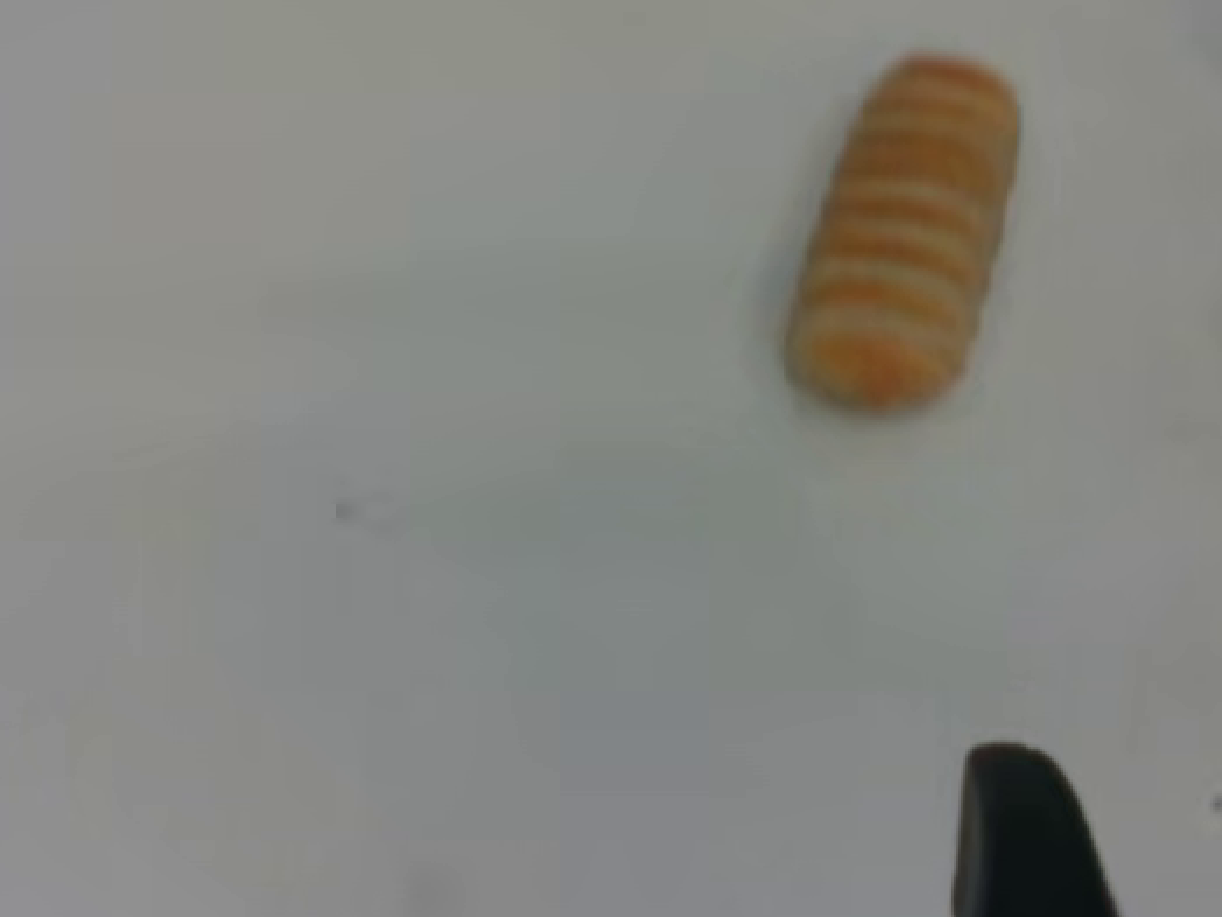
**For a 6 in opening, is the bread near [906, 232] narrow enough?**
Yes.

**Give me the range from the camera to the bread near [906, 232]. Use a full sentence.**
The bread near [906, 232] lies at roughly 49.1 cm from the camera.

